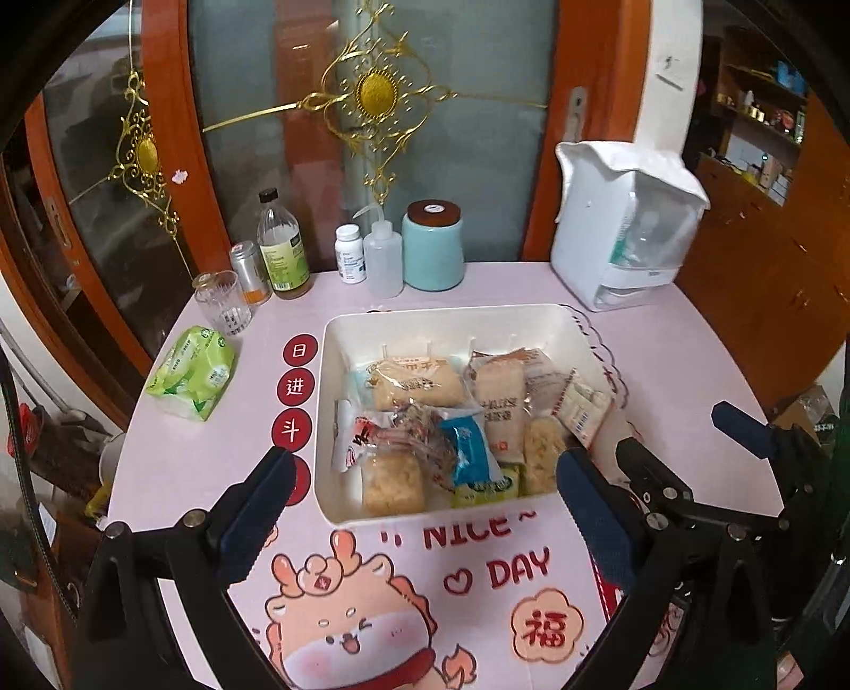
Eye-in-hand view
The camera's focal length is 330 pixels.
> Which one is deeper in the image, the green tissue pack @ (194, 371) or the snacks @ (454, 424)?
I'd go with the green tissue pack.
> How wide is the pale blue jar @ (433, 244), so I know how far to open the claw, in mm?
Close to 94 mm.
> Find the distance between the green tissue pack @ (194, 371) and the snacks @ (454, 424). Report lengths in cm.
Roughly 36.3 cm in a straight line.
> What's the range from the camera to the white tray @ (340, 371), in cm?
Estimated at 39.8 cm.
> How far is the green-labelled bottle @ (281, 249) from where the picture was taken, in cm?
The depth is 45.7 cm.
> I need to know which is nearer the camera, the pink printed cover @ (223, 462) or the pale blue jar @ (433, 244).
The pink printed cover is closest.
